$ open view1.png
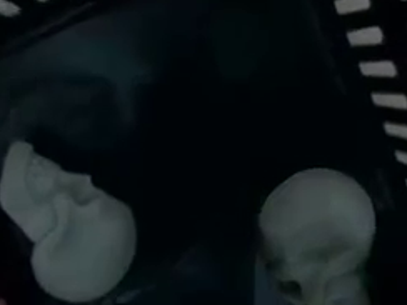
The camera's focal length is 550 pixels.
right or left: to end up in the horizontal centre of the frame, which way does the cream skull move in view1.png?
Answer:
right
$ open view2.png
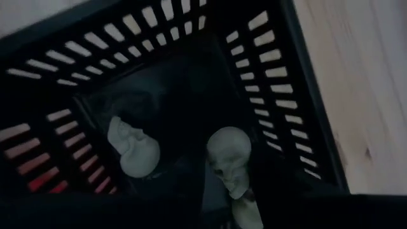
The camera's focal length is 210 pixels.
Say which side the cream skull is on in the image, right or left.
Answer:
left
